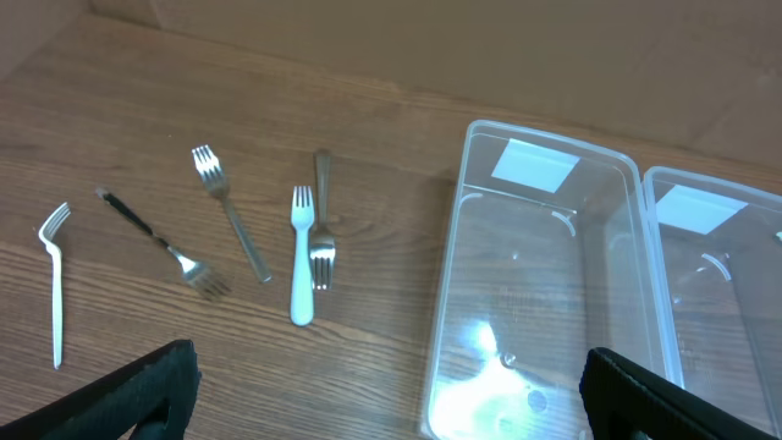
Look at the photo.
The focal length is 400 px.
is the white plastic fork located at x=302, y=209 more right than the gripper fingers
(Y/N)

N

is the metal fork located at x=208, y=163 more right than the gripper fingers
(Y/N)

N

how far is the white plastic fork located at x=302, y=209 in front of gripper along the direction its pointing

Approx. 337mm

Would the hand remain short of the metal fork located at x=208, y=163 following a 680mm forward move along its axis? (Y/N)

N

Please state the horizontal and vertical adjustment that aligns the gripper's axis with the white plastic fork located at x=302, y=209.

102mm left; 113mm down

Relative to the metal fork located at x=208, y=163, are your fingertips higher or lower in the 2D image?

Lower

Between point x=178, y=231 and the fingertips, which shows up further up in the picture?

Point x=178, y=231

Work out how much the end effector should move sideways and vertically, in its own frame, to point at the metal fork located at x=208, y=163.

214mm left; 69mm down

